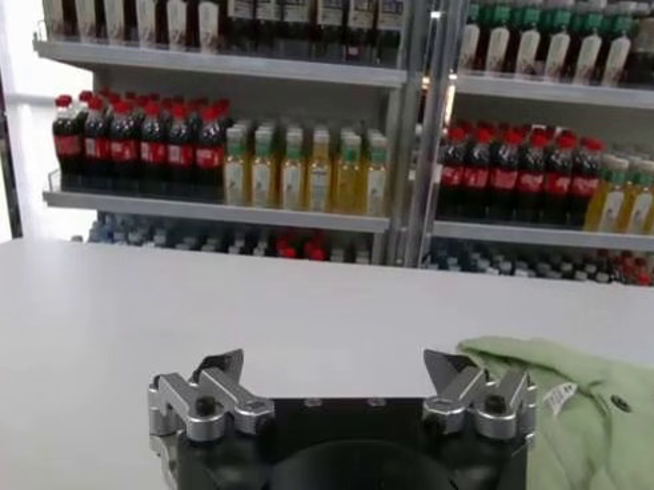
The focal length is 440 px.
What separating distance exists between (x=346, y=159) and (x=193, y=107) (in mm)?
458

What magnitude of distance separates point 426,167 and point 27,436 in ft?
2.921

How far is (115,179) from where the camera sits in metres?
1.116

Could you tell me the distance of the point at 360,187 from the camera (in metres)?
1.155

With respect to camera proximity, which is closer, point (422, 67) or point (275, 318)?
point (275, 318)

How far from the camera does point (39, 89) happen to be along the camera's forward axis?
1.647 m

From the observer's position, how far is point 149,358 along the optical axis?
0.374 metres

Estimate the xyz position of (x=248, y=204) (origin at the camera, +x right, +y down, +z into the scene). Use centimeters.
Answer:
(-20.9, -10.7, 115.3)

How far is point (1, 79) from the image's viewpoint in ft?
3.067

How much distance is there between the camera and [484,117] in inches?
55.44

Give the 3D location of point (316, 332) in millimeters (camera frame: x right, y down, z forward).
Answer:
(-12, 89, 448)

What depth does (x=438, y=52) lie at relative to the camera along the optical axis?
0.931m

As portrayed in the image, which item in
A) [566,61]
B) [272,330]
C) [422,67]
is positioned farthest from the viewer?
[566,61]

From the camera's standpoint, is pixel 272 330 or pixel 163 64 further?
pixel 163 64

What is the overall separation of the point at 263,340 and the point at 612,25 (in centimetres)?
118.1

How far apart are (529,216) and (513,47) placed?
42.9 cm

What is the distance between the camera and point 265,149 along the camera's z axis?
111.1 centimetres

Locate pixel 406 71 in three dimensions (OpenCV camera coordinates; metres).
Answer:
(0.190, -0.415, 1.053)

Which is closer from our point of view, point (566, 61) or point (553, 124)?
point (566, 61)

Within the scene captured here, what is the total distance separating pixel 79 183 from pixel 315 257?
64.9cm

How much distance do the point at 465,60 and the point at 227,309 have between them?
3.018 feet

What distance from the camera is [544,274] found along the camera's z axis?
130.5 centimetres

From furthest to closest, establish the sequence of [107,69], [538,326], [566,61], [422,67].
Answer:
[107,69] > [566,61] > [422,67] > [538,326]
